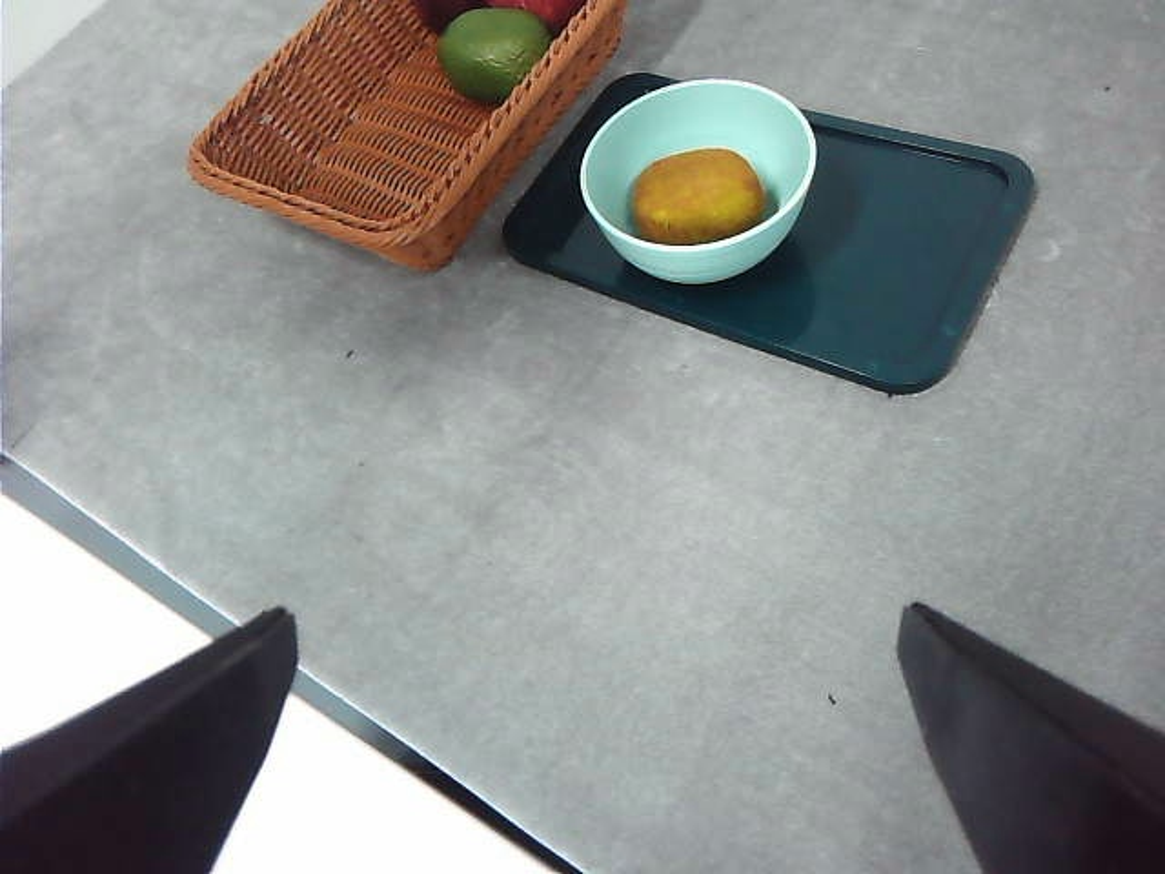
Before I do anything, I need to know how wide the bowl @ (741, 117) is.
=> About 12 centimetres.
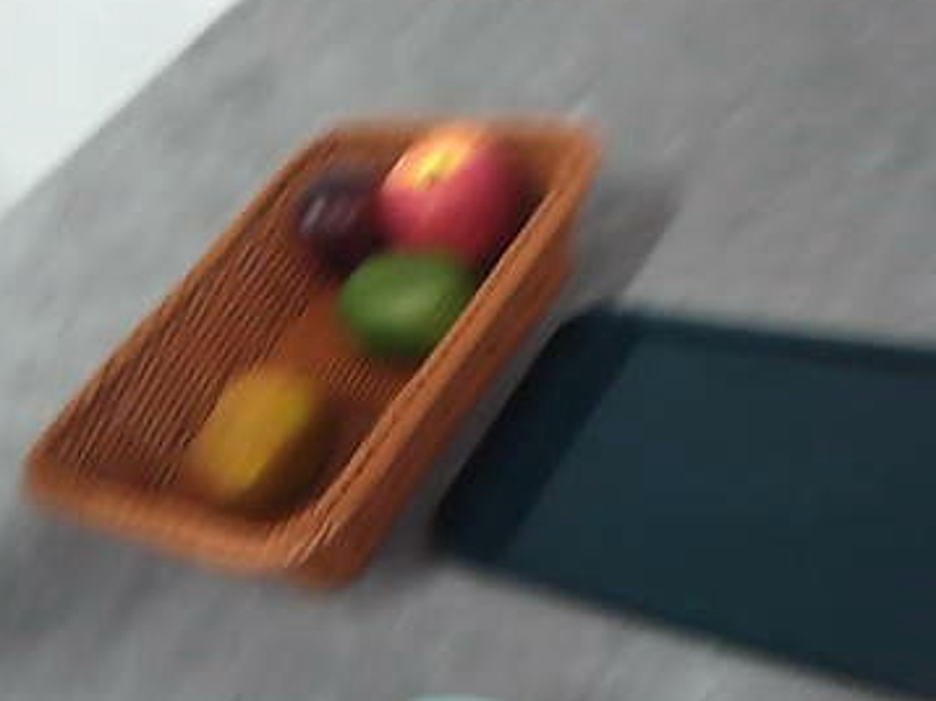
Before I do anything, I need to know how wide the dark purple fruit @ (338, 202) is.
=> About 4 centimetres.
